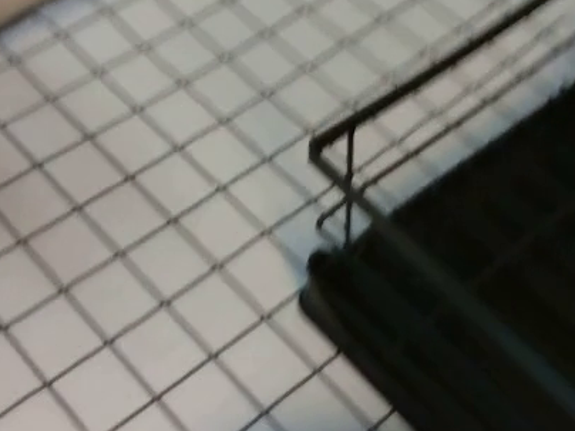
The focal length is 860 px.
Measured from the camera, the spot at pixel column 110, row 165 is 23.5 in away.
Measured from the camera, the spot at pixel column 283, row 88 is 25.0 in away.
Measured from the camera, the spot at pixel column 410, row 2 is 27.0 in away.
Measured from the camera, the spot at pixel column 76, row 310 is 20.8 in away.
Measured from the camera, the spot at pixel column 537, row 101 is 24.7 in away.
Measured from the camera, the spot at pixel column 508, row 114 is 24.4 in away.
